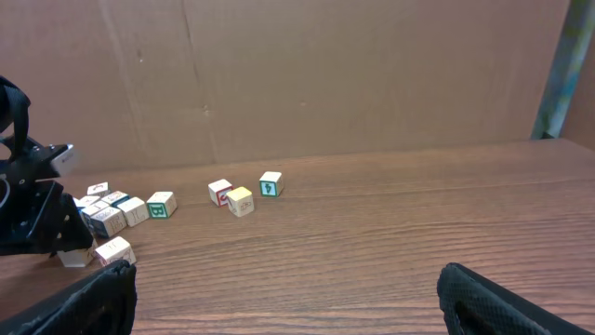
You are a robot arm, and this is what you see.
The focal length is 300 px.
[request] Would you say the gripper sits to the left of the green-edged cube at pixel (271, 180)? Return a boolean.
[reply] false
[request] From the pale cube at pixel (133, 207), is the gripper toward the right or left edge of the image?
[reply] right
[request] With a forward move of 50 centimetres, do the fingertips end up short of where they'd be level with the pale cube at pixel (133, 207)? Return a boolean.
[reply] false
